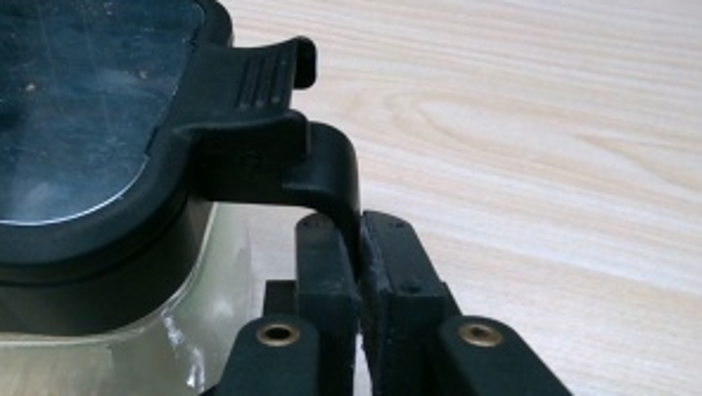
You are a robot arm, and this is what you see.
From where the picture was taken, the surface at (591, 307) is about 7 inches away.
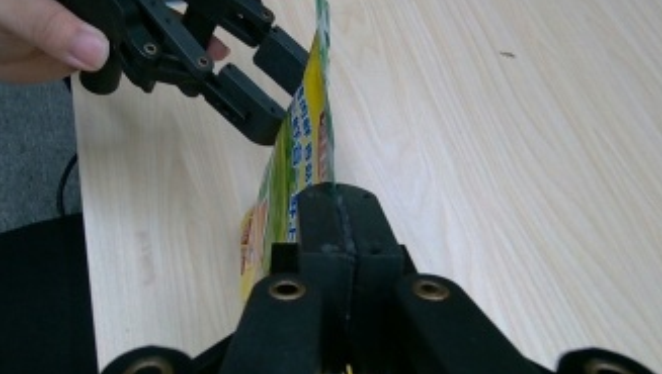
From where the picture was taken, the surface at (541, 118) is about 16 inches away.
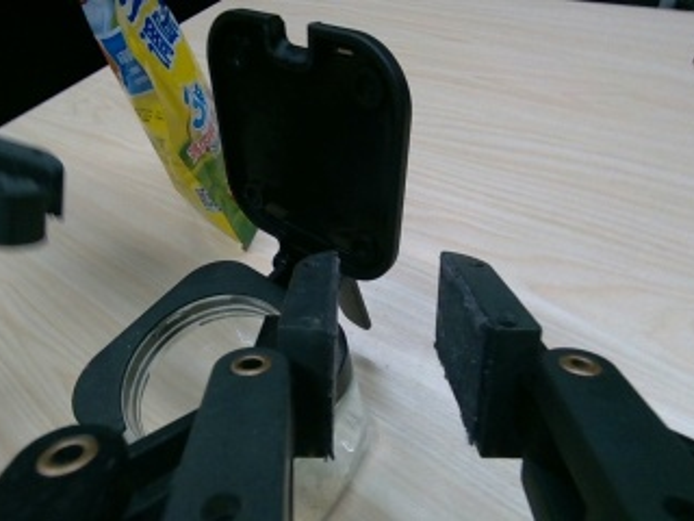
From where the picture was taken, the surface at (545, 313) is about 9 inches away.
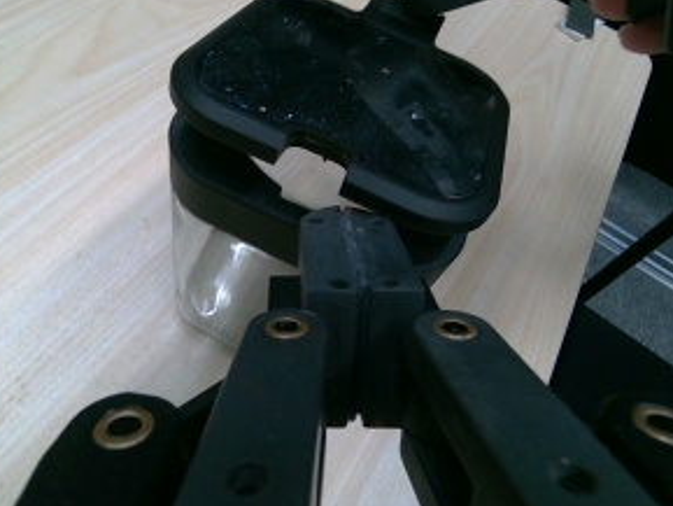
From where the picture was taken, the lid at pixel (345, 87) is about 5 inches away.
